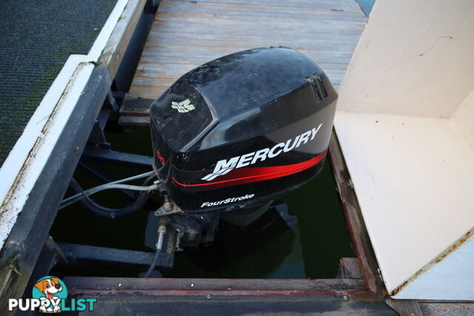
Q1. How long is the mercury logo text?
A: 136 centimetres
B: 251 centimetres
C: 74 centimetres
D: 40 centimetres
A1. D

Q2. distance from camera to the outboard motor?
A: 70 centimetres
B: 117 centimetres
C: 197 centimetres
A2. B

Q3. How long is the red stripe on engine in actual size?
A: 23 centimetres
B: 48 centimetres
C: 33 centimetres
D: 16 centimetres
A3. B

